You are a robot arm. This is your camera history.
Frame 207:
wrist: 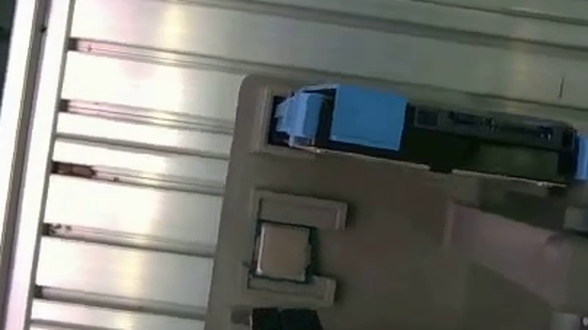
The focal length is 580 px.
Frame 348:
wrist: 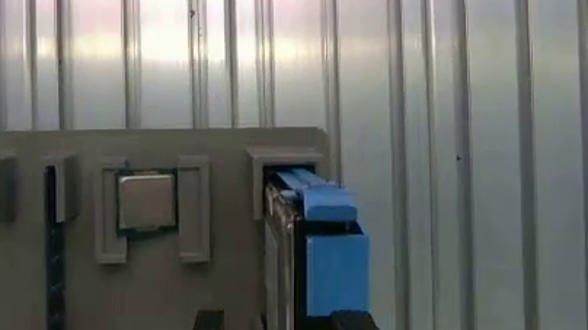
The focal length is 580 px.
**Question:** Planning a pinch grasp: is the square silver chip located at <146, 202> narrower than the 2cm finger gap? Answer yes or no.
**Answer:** no

